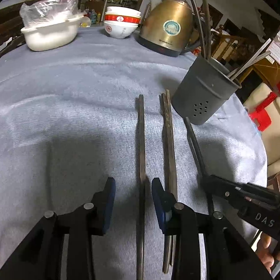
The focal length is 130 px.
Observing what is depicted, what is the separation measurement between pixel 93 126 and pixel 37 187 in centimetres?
9.3

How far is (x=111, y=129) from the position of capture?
152 mm

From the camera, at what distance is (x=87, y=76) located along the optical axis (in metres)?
0.190

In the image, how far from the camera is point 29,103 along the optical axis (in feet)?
0.433

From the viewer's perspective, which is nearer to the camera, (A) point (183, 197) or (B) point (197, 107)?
(A) point (183, 197)

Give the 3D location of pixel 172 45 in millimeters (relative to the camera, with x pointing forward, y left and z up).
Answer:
(316, -101, 287)

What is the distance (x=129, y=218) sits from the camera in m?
0.110

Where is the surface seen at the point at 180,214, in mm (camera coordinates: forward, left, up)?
(67, -24, -44)

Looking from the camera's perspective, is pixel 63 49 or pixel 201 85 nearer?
pixel 201 85

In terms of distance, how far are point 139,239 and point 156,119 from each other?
149mm

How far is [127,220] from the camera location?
10.9 cm

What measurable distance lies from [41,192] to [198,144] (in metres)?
0.209

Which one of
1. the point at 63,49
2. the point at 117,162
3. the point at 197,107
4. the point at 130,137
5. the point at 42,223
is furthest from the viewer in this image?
the point at 63,49

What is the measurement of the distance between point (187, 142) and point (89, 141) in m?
0.130

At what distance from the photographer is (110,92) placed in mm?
185

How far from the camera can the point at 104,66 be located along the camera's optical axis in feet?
0.714

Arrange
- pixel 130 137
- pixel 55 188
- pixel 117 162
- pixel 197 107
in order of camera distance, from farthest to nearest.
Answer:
pixel 197 107, pixel 130 137, pixel 117 162, pixel 55 188

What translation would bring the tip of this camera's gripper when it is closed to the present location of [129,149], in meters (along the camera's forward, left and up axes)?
(0.019, 0.004, 0.032)

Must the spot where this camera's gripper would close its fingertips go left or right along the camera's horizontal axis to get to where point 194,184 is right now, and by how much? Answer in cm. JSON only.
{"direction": "right", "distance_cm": 7.7}

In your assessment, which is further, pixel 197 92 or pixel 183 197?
pixel 197 92

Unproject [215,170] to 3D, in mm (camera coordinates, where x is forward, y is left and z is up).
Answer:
(173, -115, -43)

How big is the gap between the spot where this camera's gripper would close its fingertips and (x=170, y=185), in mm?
43

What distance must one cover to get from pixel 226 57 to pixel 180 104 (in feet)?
11.302

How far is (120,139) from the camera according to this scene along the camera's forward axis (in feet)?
0.492

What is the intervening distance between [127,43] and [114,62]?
0.545ft

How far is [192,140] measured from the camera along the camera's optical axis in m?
0.181

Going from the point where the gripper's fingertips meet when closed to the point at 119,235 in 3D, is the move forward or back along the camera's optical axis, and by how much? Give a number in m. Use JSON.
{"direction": "back", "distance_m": 0.029}
